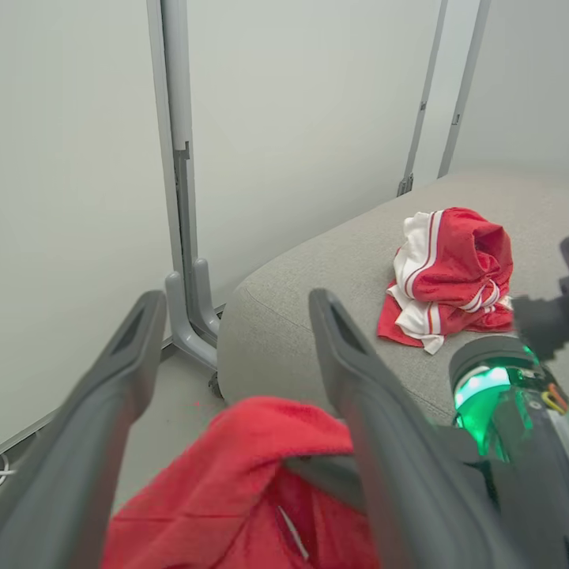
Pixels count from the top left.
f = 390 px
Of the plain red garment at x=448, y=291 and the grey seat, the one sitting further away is the grey seat.
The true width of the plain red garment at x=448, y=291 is 15.5 centimetres.
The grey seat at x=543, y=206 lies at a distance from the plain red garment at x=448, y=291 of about 56.8 centimetres.
